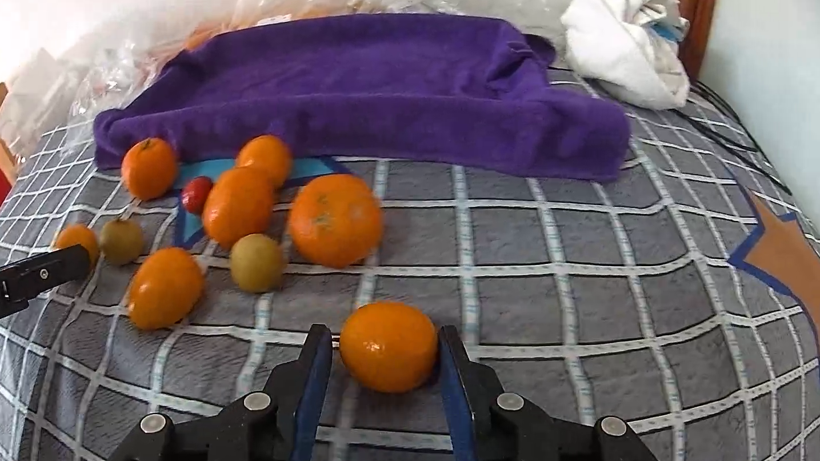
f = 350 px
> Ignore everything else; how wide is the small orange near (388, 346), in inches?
1.2 inches
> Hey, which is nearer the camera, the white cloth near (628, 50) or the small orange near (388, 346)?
The small orange
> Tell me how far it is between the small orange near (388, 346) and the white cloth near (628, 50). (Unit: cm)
30.4 centimeters
